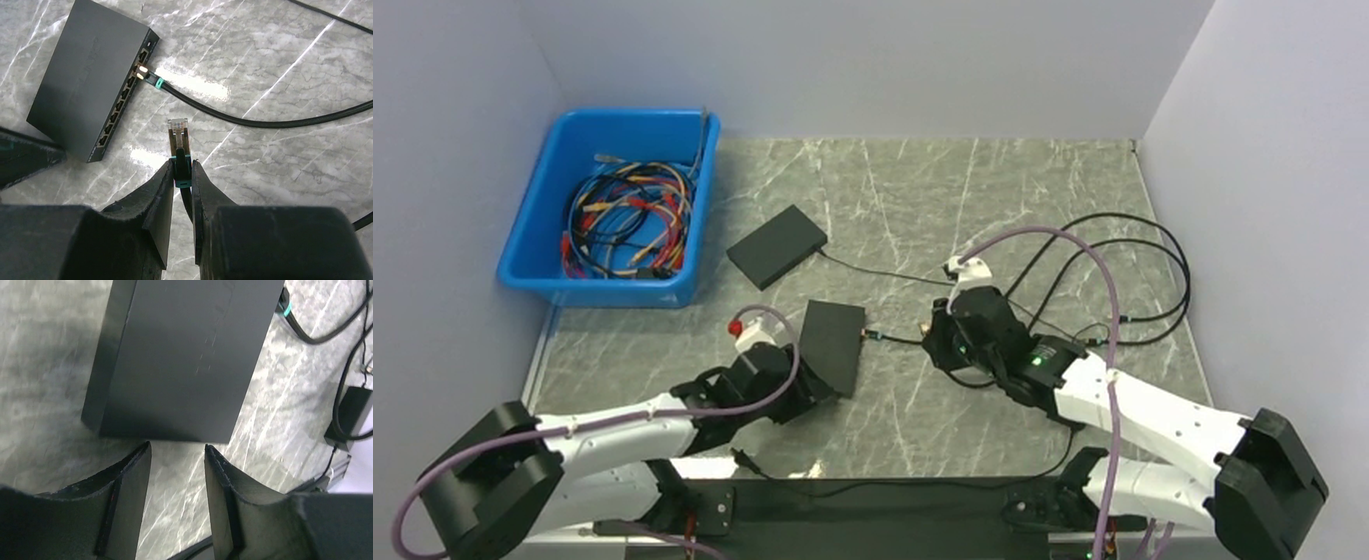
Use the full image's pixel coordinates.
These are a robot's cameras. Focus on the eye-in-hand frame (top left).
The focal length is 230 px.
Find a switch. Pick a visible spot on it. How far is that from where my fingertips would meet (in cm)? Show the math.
Where the fingertips would meet: at (182, 167), depth ≈ 14.9 cm
Switch: at (87, 87), depth ≈ 24.8 cm
Ahead = object depth - fingertip depth = 24.8 - 14.9 = 9.9 cm
Right of the fingertips ≈ -10.7 cm
Down from the fingertips ≈ -7.4 cm
Total distance = √(ahead² + right² + down²) = √(9.9² + (-10.7)² + (-7.4)²) = 16.3 cm
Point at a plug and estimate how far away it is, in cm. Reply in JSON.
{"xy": [178, 133], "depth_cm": 13.7}
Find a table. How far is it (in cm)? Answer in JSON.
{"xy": [280, 64], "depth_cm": 21.9}
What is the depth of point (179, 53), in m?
0.245
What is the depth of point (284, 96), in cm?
21.8
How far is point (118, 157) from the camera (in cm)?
26.7
